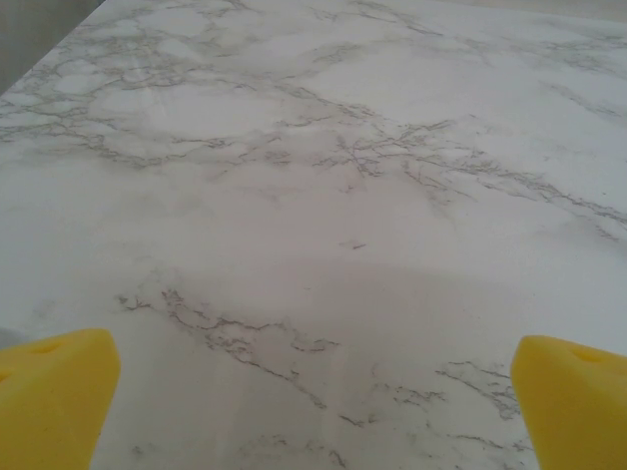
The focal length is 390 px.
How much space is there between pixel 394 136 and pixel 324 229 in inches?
3.30

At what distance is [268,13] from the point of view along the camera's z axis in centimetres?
32.3

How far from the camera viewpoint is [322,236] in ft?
0.63

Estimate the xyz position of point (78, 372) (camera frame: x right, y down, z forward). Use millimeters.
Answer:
(-46, 27, 76)

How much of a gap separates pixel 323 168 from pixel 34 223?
151 millimetres

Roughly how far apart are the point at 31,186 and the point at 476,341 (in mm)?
235

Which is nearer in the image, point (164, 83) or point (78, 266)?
point (78, 266)

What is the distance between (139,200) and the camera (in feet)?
0.66

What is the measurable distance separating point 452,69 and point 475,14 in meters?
0.10

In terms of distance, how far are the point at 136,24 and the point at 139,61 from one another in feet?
0.18

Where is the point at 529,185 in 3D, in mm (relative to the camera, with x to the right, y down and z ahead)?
(121, -28, 218)

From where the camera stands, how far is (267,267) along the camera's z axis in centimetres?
18.1

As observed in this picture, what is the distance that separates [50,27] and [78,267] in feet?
0.87

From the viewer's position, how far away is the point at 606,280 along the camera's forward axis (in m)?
0.18

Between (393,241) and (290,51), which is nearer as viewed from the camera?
(393,241)

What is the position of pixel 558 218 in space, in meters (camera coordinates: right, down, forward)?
(0.129, -0.009, 0.204)

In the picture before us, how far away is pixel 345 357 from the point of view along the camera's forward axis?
158 millimetres

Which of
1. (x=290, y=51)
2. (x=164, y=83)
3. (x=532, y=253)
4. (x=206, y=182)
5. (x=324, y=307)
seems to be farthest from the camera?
(x=290, y=51)

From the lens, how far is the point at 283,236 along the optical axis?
192mm

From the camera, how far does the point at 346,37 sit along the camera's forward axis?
0.30 meters

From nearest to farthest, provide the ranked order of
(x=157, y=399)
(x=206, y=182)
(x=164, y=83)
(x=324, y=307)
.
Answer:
(x=157, y=399)
(x=324, y=307)
(x=206, y=182)
(x=164, y=83)

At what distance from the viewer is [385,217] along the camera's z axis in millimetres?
201
